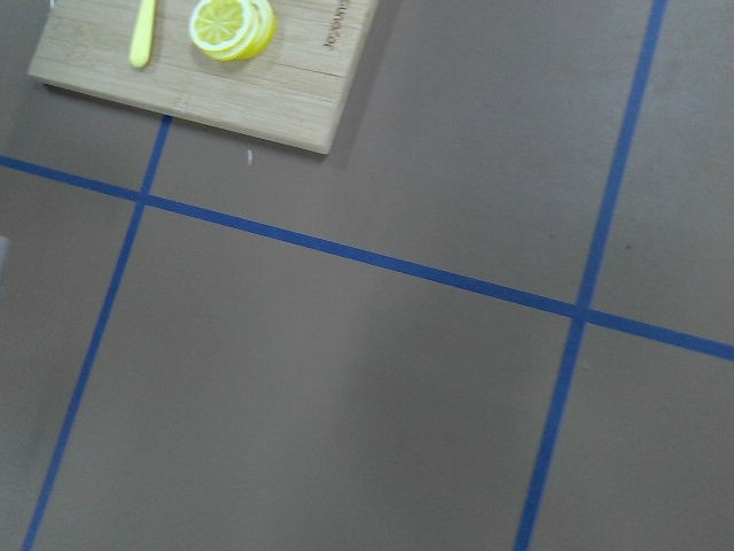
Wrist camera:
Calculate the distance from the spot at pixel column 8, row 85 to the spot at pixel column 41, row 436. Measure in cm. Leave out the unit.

36.1

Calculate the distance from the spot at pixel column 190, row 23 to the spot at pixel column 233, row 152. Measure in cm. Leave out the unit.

11.7

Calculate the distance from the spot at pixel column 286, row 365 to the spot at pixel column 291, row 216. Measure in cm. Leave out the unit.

12.7

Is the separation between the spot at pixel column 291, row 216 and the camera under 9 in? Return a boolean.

False

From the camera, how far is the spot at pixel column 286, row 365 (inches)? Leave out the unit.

17.2

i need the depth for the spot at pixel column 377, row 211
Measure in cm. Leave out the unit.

43.9

